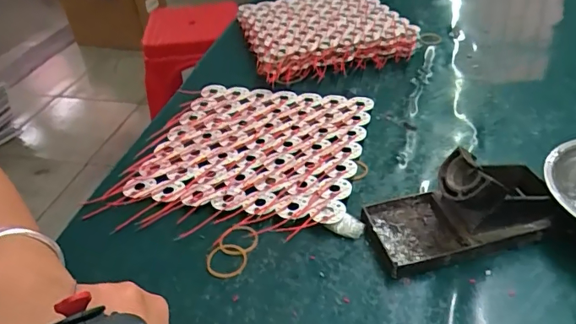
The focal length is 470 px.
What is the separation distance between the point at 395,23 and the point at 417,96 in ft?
0.520

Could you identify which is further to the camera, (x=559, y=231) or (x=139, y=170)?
(x=139, y=170)

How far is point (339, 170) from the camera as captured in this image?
454 mm

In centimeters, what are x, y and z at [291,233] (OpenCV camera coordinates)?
(0.3, 5.7, 38.2)

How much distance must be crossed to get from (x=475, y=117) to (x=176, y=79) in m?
0.948

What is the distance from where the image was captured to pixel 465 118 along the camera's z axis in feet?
1.648

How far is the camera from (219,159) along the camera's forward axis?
479 mm

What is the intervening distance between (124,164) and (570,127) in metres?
0.461

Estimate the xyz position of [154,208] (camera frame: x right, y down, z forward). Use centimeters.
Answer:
(-12.1, 4.3, 43.3)

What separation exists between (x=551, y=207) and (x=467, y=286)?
0.099 meters

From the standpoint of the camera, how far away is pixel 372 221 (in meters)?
0.401

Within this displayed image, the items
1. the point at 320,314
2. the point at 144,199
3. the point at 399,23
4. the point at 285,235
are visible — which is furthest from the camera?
the point at 399,23

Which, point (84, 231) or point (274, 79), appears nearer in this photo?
point (84, 231)

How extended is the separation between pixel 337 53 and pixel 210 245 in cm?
32.5

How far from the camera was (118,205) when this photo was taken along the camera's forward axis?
0.436 metres

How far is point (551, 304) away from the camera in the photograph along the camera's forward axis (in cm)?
33.9

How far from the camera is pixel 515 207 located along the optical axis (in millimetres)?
367

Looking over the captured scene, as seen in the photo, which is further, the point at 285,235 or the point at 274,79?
the point at 274,79

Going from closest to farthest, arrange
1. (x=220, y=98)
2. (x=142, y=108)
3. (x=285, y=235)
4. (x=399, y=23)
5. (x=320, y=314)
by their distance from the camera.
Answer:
(x=320, y=314)
(x=285, y=235)
(x=220, y=98)
(x=399, y=23)
(x=142, y=108)

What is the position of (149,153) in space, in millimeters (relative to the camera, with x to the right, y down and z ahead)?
(-144, -9, 495)

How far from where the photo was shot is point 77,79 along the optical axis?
228.0 centimetres

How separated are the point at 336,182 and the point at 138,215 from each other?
0.181 m

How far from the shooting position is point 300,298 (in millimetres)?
357
